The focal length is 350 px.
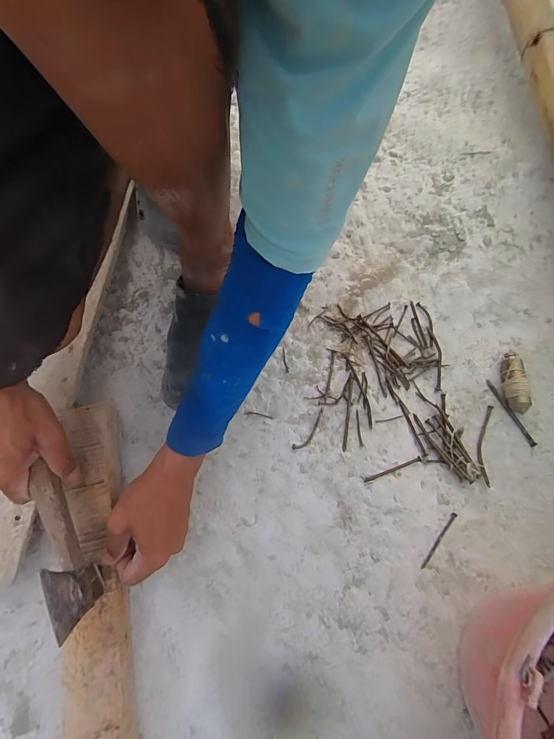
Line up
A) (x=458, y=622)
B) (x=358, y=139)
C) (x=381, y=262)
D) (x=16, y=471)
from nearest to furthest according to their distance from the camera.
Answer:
(x=358, y=139), (x=16, y=471), (x=458, y=622), (x=381, y=262)

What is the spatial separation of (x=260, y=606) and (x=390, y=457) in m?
0.225

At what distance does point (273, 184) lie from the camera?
0.245 meters

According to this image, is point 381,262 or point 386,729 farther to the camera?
point 381,262

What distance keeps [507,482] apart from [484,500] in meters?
0.039

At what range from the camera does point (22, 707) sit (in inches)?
14.13

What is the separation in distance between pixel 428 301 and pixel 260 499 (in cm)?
36.5

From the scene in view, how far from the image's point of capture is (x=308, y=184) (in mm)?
245

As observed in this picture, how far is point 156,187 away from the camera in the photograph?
9.52 inches

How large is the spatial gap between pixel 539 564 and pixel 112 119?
0.554 m

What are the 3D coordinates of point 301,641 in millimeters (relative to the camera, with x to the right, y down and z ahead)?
(26, 292, 374)

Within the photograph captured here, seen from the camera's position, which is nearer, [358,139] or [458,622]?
[358,139]

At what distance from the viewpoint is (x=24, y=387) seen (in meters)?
0.334

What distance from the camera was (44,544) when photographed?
40.7cm

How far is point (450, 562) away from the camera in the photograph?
1.298ft

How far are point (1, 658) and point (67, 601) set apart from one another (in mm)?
191

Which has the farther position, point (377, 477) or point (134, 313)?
point (134, 313)

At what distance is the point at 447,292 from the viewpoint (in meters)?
0.510

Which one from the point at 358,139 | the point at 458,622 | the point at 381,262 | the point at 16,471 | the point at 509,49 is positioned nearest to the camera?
the point at 358,139

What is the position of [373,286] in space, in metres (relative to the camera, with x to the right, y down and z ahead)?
(0.144, -0.123, 0.518)

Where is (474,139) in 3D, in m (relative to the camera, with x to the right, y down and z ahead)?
(0.351, -0.408, 0.618)

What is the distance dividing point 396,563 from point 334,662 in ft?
0.395

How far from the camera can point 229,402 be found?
338 mm
